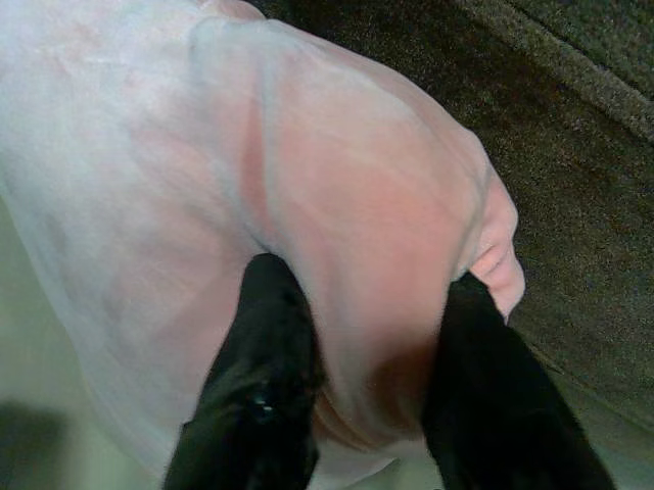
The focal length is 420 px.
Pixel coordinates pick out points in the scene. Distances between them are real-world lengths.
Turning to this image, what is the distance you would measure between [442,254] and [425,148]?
18 millimetres

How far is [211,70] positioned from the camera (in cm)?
9.0

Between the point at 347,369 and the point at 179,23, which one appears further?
the point at 179,23

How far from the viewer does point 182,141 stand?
96mm

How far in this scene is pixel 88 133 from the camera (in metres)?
0.113

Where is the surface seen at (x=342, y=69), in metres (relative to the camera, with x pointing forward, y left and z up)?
(0.076, -0.002, 0.032)

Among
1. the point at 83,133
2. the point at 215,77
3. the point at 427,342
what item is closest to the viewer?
the point at 427,342

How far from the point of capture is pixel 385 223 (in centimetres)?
6.5

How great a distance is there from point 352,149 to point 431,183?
1.4cm

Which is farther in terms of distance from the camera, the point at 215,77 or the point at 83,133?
the point at 83,133

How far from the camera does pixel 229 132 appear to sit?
84 mm

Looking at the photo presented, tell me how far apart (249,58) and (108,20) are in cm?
6.5

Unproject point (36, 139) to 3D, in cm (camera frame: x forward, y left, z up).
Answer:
(12.7, 9.1, 3.2)

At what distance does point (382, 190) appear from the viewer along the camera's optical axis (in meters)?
0.066

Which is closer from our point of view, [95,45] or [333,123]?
[333,123]

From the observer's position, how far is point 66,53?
0.406 feet

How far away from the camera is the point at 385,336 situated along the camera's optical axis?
0.064 m

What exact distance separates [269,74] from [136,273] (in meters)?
0.069

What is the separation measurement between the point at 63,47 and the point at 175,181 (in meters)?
0.069

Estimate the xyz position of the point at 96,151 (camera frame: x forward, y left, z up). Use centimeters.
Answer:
(11.1, 6.3, 2.5)

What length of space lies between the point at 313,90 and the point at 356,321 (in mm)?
42

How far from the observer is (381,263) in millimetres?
64

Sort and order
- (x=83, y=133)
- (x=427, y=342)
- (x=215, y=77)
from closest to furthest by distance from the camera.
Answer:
(x=427, y=342)
(x=215, y=77)
(x=83, y=133)
